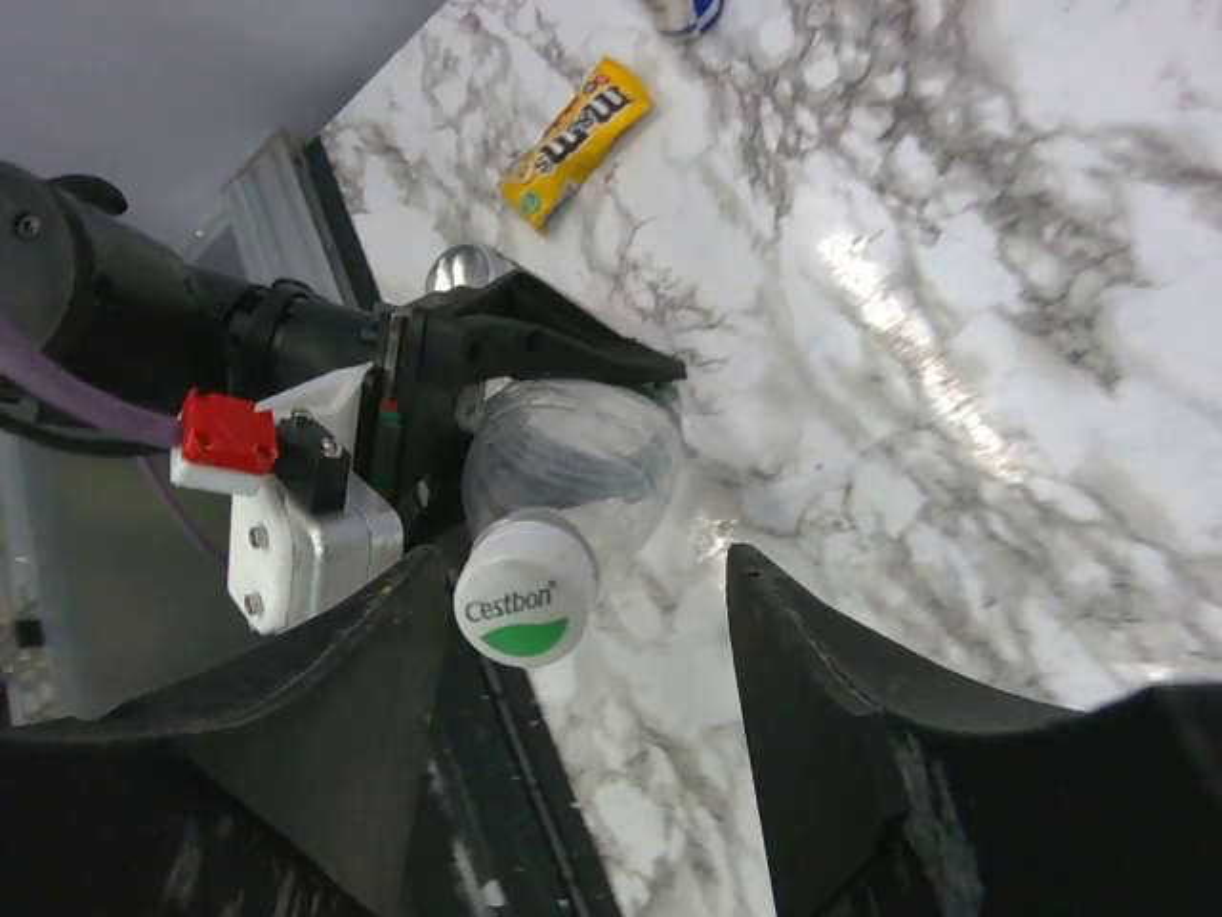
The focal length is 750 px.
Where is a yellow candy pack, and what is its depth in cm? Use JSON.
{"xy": [613, 100], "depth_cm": 50.7}
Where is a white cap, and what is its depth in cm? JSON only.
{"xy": [527, 583], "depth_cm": 16.7}
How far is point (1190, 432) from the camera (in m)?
0.349
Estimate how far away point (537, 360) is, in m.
0.255
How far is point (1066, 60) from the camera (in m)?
0.395
